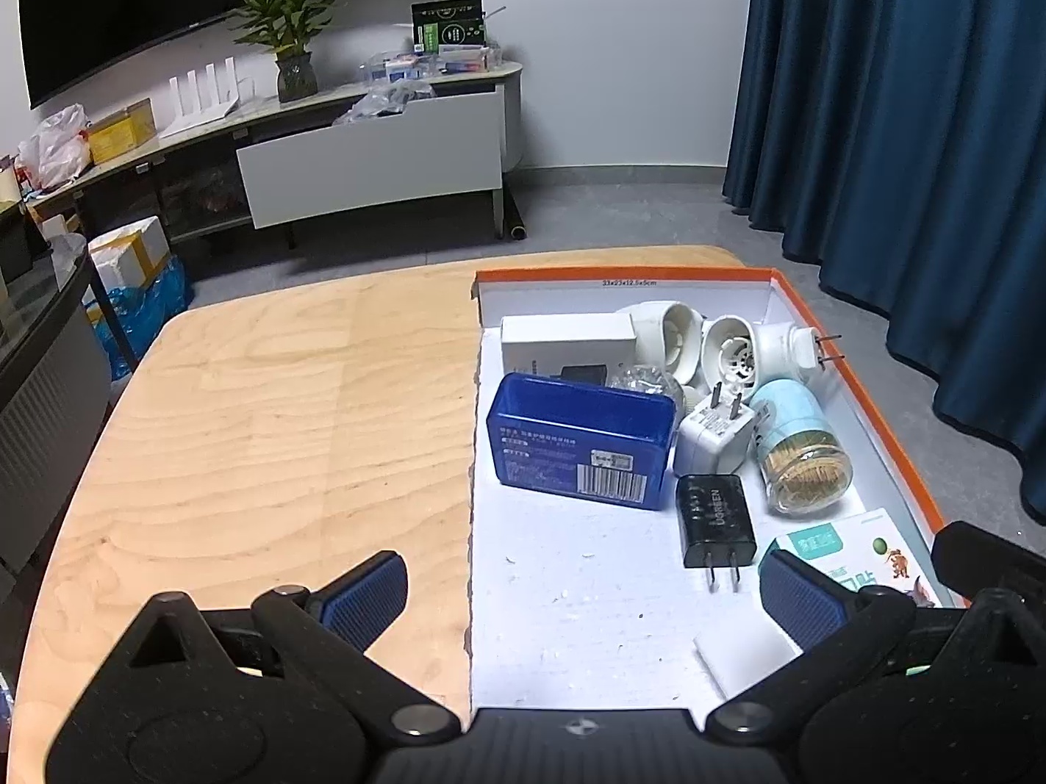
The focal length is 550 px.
Tell me the move, in the camera's own directions (left/right, up/down, forward/back), that brings the blue box at (581, 441) to where the potted plant at (284, 13) is.
[1] left by 68.9 cm, then down by 97.3 cm, then forward by 56.8 cm
[2] right by 68.9 cm, then up by 97.3 cm, then forward by 56.8 cm
[3] left by 68.9 cm, then up by 97.3 cm, then forward by 56.8 cm
[4] right by 68.9 cm, then down by 97.3 cm, then forward by 56.8 cm
3

Hey, quick question: would the blue box at (581, 441) be narrow enough for the gripper if the fingers open to 8 cm?
[1] No
[2] Yes
2

